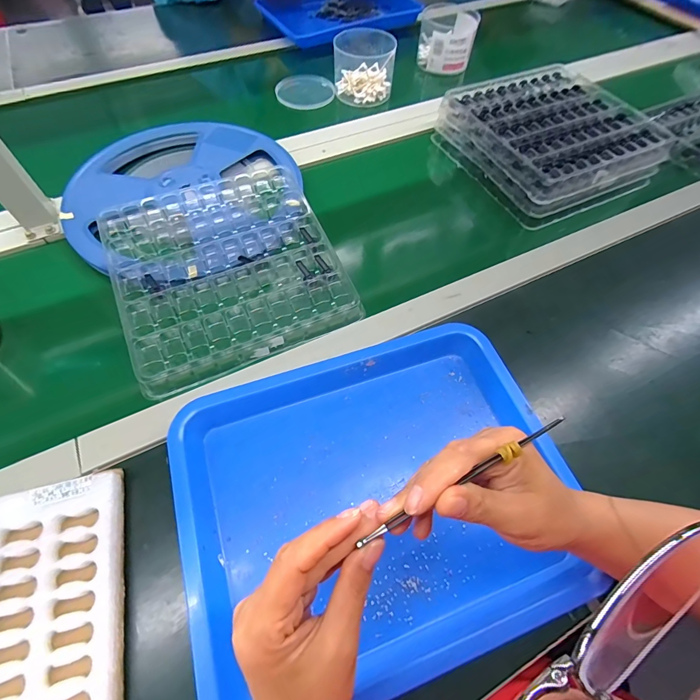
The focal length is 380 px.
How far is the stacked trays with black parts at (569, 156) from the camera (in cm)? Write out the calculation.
Endpoints: (433, 133), (674, 146)
Real span ~ 38.5 cm
Span in pixels = sqrt((674 - 433)**2 + (146 - 133)**2) = 241 px
Distance from the camera = focal length * real span / span in pixels = 380 * 38.5 / 241 = 60.7 cm
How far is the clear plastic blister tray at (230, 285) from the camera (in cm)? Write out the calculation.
Endpoints: (119, 318), (327, 235)
Real span ~ 27.2 cm
Span in pixels = sqrt((327 - 119)**2 + (318 - 235)**2) = 224 px
Distance from the camera = focal length * real span / span in pixels = 380 * 27.2 / 224 = 46.1 cm
